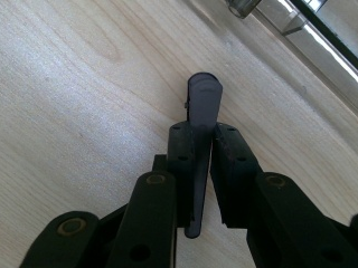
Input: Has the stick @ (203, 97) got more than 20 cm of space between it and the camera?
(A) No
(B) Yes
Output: (A) No
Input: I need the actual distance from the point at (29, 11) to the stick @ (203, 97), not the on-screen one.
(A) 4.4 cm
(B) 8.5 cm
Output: (B) 8.5 cm
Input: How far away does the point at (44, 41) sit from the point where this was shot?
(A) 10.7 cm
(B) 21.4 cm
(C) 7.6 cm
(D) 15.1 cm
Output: (A) 10.7 cm
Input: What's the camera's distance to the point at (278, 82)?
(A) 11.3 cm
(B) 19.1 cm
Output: (A) 11.3 cm
